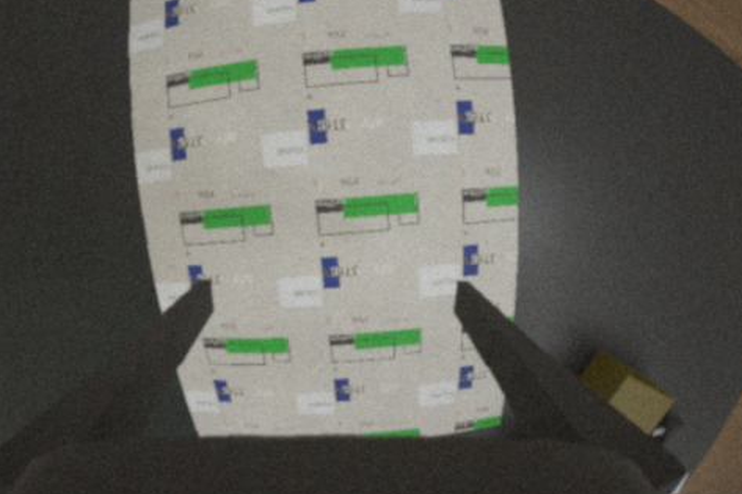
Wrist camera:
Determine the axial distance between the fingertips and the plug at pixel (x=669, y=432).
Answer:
2.9 centimetres
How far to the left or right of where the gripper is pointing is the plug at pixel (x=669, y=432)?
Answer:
right by 29.1 centimetres
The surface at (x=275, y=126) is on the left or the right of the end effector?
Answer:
left
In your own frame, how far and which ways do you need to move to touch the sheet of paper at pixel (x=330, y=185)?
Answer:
left by 0.2 centimetres, then up by 2.9 centimetres, then forward by 7.0 centimetres
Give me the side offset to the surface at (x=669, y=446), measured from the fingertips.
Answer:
right by 29.9 centimetres
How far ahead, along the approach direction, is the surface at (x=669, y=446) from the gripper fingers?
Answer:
2.4 centimetres
